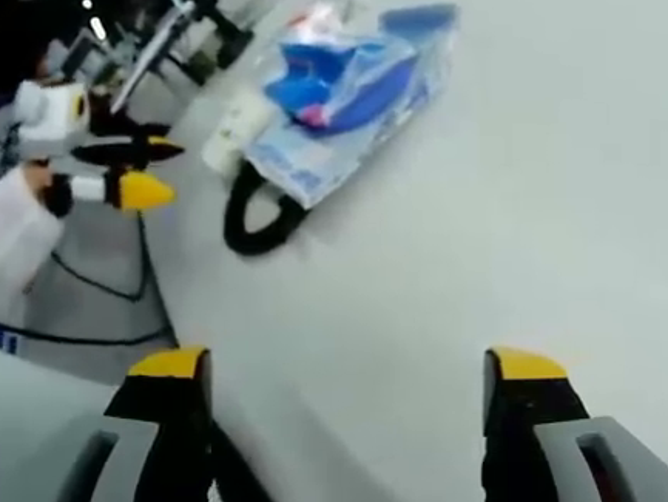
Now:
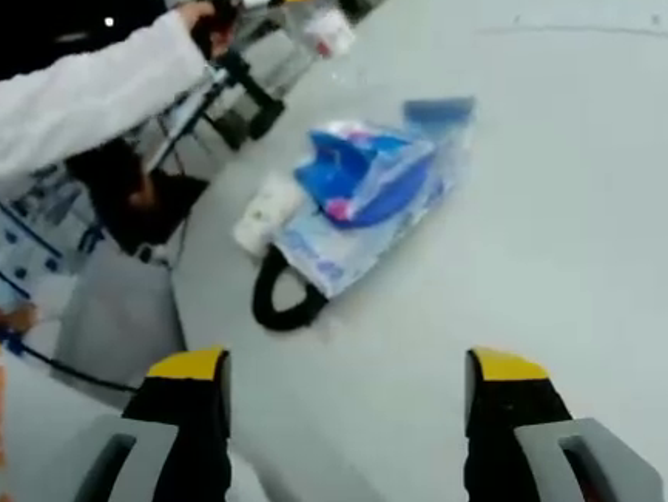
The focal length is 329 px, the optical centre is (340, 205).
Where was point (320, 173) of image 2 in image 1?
[292, 86]
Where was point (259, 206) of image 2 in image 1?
[228, 124]
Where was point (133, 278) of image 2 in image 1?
[100, 221]
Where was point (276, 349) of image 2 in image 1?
[250, 275]
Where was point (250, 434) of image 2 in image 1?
[228, 374]
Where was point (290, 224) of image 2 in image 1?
[262, 138]
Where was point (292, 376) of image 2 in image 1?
[269, 303]
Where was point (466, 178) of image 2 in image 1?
[451, 82]
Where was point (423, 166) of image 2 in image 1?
[405, 68]
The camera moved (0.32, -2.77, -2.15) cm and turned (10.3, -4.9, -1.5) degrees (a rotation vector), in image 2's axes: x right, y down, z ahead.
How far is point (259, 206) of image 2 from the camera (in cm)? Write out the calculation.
Match in image 1: (228, 124)
Lens distortion: too large to triangulate
Depth by eye ≈ 32.6 cm
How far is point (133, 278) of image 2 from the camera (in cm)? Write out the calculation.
Match in image 1: (100, 221)
Lens distortion: too large to triangulate
Depth by eye ≈ 46.6 cm
